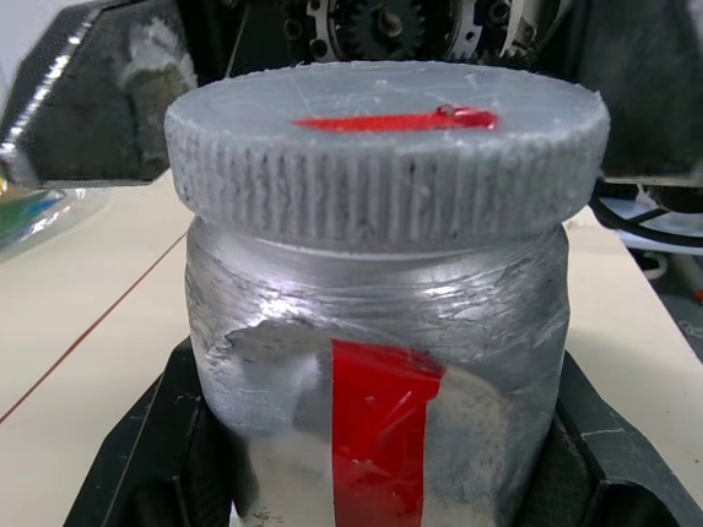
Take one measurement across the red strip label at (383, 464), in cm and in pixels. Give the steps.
True span ≈ 1.1 cm
Edge pixels: (333, 464), (422, 464)
Span in pixels = 422 − 333 = 89 px
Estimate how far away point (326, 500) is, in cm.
6.3
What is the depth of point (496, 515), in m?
0.066
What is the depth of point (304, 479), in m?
0.062
